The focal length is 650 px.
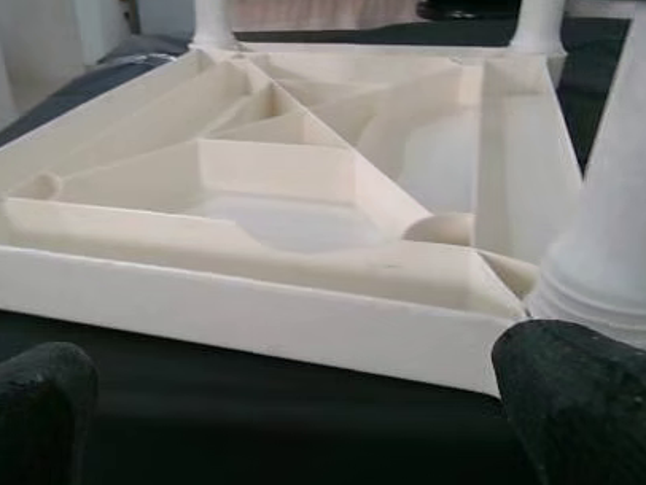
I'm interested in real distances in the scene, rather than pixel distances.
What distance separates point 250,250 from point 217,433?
0.326 feet

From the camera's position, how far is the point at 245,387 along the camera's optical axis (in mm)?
266

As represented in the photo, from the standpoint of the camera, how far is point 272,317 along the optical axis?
0.277 meters

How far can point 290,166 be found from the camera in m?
0.423

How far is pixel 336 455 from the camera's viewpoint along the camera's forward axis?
0.250m

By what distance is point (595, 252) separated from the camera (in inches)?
8.88

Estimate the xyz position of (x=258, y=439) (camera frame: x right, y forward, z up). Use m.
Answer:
(-0.025, 0.249, -0.077)

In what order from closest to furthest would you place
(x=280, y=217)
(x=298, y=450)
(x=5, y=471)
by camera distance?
1. (x=5, y=471)
2. (x=298, y=450)
3. (x=280, y=217)

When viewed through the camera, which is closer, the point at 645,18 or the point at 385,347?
the point at 645,18

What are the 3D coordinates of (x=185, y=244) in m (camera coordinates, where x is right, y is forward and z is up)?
(-0.070, 0.324, -0.001)

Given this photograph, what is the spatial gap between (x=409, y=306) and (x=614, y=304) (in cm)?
7.2

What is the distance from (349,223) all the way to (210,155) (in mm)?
110

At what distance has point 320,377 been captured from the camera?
274 mm

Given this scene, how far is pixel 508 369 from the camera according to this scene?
0.325 feet

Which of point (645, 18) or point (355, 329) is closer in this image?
point (645, 18)

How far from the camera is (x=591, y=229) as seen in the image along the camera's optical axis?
22.6 cm

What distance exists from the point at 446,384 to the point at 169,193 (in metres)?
0.228

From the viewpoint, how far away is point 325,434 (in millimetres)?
249

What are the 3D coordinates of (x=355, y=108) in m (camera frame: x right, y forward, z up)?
(0.025, 0.531, 0.106)

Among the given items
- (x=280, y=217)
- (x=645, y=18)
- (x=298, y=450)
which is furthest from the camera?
(x=280, y=217)

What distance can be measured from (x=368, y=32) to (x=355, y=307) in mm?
723

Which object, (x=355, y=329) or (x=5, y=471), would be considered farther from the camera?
(x=355, y=329)

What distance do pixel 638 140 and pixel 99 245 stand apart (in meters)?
0.247
